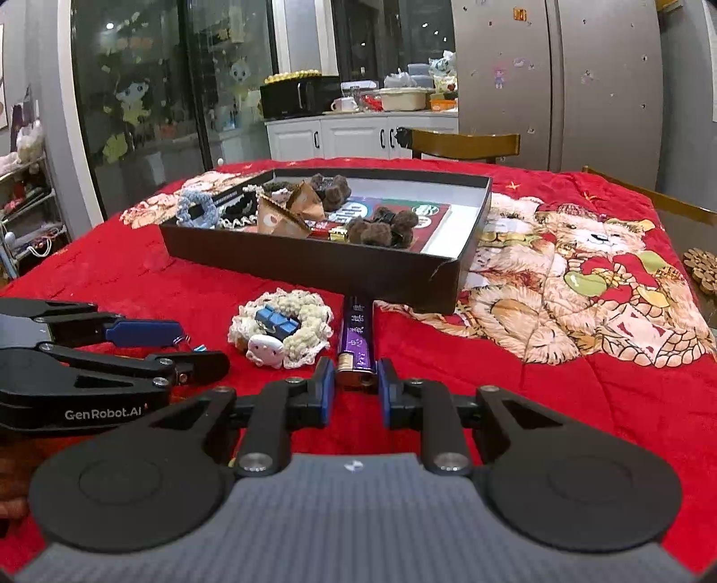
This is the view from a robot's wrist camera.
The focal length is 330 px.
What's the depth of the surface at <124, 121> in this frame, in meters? about 1.313 meters
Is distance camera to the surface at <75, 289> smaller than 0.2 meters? no
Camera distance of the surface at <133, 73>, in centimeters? about 124.3 centimeters
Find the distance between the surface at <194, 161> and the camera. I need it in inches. about 72.5 inches
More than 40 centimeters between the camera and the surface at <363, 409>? no
